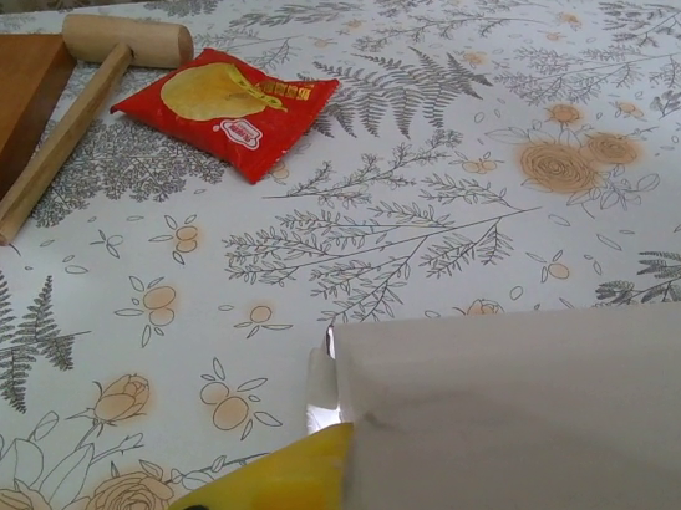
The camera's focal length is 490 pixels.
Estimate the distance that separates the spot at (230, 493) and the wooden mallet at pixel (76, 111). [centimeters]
25.5

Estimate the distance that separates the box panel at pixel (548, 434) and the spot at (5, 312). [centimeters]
21.0

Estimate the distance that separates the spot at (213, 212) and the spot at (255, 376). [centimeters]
9.1

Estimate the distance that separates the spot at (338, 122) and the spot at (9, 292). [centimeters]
18.5

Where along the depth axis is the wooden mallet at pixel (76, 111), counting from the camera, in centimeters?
26.2

